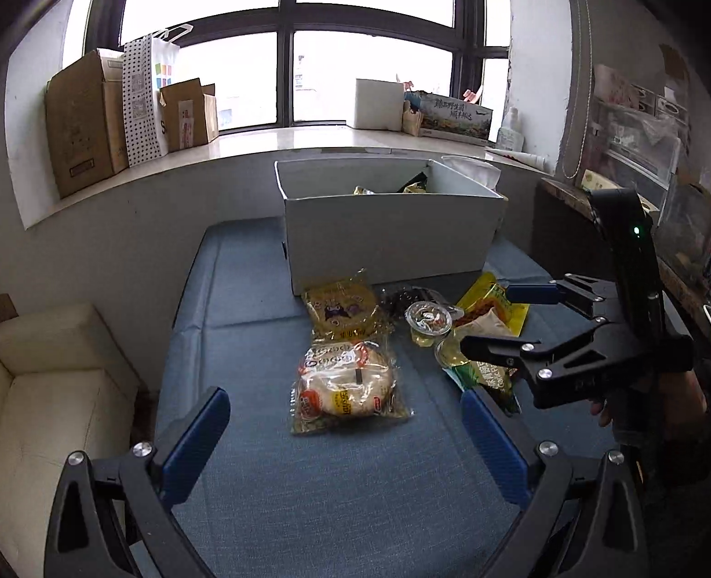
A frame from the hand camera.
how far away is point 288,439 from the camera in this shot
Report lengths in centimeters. 19
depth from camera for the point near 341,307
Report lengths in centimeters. 29
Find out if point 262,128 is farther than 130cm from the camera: no
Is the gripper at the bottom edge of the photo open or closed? The gripper is open, with its two jaws held wide apart.
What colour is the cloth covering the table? The cloth is greyish blue.
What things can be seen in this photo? There are packaged snacks, clear cups, a white box, cardboard boxes, a covered table, a sofa, a window and black grippers.
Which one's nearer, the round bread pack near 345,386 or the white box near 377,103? round bread pack
